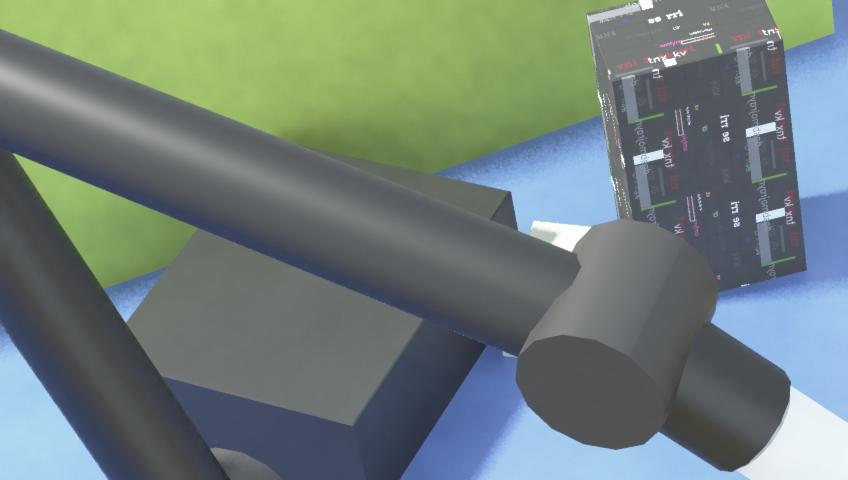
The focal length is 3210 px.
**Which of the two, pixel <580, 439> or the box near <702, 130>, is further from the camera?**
box near <702, 130>

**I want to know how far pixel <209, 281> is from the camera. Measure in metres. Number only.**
1.73

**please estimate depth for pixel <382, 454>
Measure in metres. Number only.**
1.67

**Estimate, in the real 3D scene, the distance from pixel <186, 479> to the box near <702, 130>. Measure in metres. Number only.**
0.36

